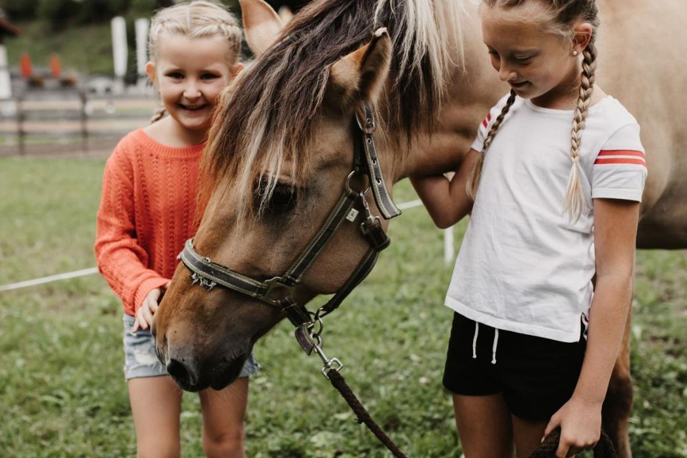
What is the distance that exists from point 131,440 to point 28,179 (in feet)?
27.6

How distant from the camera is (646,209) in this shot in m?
2.21

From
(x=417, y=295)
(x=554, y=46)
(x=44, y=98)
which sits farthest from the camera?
(x=44, y=98)

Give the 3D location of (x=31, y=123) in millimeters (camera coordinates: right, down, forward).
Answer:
(-8787, -2972, 17857)

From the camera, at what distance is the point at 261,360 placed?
387cm

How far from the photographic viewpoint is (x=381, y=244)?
174 cm

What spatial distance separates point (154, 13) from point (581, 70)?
1.41 m

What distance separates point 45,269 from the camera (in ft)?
18.7

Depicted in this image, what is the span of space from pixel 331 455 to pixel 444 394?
0.82m

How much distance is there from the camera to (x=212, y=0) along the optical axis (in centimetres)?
219

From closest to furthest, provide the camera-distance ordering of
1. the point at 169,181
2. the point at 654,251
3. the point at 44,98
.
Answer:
1. the point at 169,181
2. the point at 654,251
3. the point at 44,98

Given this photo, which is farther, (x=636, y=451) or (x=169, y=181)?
(x=636, y=451)

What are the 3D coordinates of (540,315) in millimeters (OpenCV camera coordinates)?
(487, 213, 1606)

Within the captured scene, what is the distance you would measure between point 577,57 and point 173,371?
1.26 meters

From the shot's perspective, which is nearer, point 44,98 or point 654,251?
point 654,251

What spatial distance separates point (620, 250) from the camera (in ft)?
4.98

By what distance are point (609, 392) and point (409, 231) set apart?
14.2 ft

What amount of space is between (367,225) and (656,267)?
4.56 metres

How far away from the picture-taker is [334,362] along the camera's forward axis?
1759 millimetres

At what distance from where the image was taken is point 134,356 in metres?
2.00

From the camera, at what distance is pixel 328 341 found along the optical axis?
4184mm

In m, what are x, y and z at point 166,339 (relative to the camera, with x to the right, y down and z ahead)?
(-0.45, 0.28, 1.63)

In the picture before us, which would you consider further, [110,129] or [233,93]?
[110,129]
